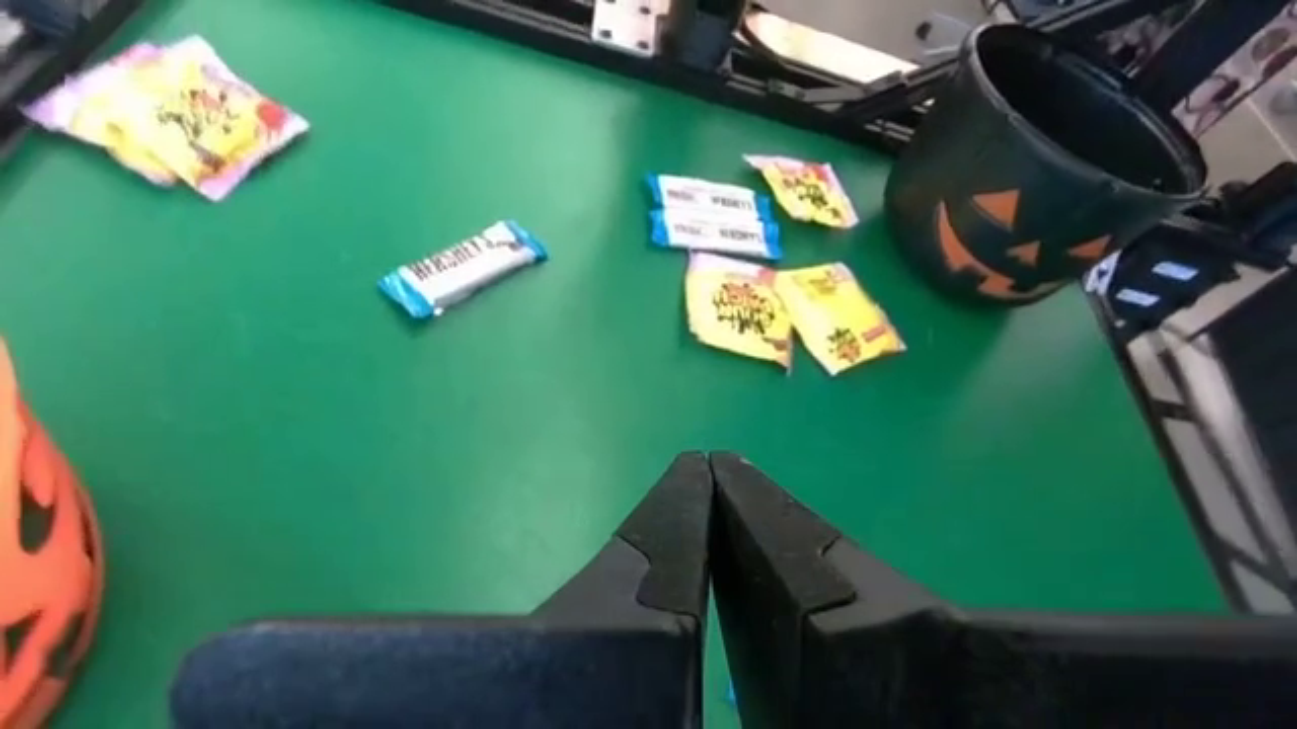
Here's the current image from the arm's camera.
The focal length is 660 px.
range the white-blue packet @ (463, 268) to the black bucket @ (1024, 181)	32.7 cm
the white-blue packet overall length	9.0 cm
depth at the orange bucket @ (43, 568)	17.5 cm
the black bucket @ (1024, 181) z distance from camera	38.2 cm
